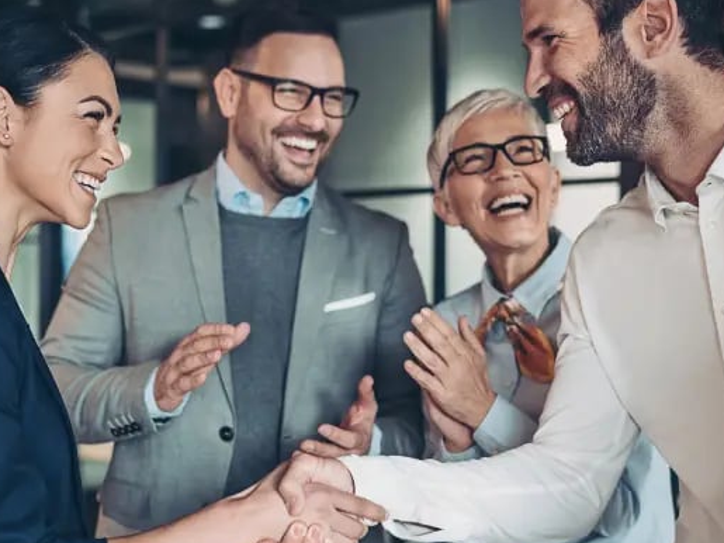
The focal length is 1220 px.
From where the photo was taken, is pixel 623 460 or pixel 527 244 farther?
pixel 527 244

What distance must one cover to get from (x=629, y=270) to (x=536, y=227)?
2.10 ft

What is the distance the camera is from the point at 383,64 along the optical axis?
4.24 metres

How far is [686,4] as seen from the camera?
1765 mm

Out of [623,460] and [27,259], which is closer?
[623,460]

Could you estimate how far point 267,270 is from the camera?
2.49 m

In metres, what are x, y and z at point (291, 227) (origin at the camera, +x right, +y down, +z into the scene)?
(-0.15, -0.09, 2.53)

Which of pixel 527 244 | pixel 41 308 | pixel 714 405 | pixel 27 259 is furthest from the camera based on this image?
pixel 27 259

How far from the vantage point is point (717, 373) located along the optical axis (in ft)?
5.52

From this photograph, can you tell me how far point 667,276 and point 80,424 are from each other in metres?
1.16

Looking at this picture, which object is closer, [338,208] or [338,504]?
[338,504]

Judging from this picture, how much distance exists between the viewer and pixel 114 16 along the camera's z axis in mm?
5975

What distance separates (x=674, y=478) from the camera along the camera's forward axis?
3012 millimetres

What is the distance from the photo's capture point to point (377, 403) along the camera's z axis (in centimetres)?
242

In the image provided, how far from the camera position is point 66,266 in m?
4.69

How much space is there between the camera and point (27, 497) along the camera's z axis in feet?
4.69

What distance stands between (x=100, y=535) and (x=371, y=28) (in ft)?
7.41

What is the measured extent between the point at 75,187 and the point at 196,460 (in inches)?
29.9

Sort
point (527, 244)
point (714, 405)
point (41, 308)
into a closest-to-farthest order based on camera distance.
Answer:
point (714, 405) < point (527, 244) < point (41, 308)

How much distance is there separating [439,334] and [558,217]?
1770 millimetres

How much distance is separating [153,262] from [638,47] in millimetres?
1093

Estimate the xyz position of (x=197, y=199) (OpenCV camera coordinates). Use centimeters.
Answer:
(-34, -15, 249)

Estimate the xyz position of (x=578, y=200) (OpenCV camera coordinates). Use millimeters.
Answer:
(657, -215, 3681)
